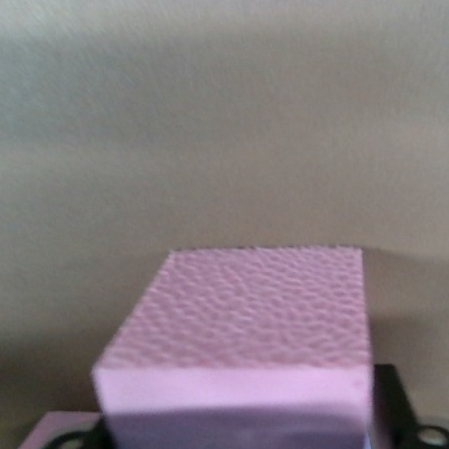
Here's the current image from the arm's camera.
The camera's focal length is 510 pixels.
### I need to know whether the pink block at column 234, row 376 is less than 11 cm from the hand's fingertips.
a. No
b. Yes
b

